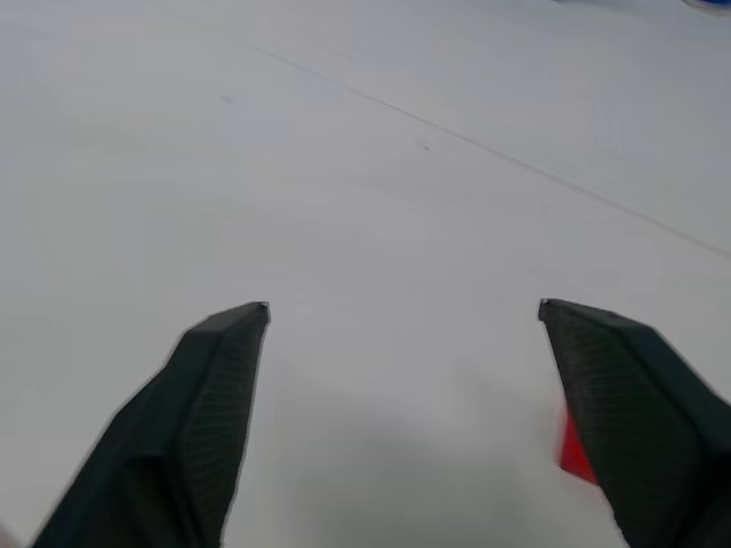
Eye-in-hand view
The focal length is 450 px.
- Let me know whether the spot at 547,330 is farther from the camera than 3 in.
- yes
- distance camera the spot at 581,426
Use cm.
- 9 cm
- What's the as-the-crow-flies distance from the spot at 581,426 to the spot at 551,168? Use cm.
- 21 cm
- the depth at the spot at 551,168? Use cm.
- 26 cm
